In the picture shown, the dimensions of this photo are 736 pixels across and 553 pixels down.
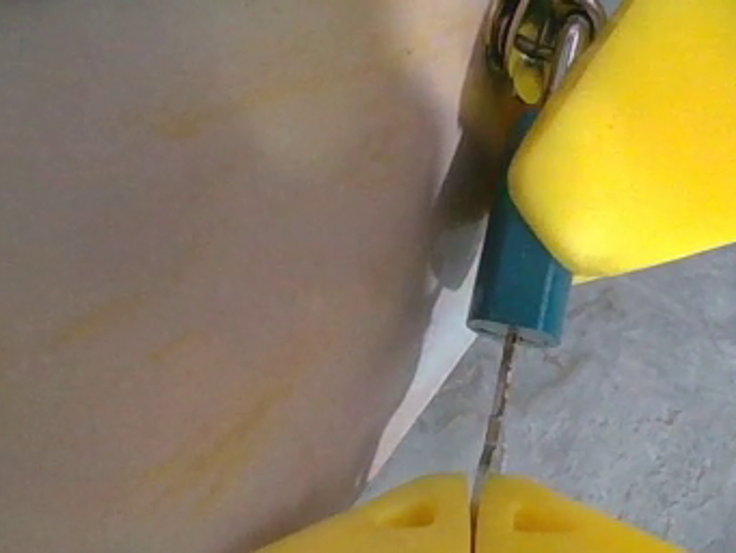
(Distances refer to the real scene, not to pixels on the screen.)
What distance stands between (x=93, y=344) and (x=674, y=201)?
54 millimetres

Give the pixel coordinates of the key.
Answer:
(499, 402)

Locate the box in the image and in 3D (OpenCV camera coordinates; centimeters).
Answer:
(83, 338), at (-1.7, 0.4, 5.4)

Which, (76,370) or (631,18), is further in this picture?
(631,18)

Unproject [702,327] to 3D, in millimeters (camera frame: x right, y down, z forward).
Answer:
(143, 22, 352)

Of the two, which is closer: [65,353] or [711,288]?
[65,353]

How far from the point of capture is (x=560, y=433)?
0.880 ft

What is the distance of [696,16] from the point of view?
7.4 centimetres

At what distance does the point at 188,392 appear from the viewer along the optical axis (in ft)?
0.216

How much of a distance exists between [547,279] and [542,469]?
0.178 meters

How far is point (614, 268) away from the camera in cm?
8.6

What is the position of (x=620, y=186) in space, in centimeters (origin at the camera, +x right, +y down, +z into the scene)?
(2.5, -0.9, 8.1)

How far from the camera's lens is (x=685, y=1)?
74 mm

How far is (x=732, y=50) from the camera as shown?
0.073 meters

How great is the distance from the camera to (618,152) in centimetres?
8.0

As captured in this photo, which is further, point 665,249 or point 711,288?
point 711,288

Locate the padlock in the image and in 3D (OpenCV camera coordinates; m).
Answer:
(521,290), at (0.016, 0.001, 0.089)

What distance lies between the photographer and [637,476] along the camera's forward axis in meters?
0.274
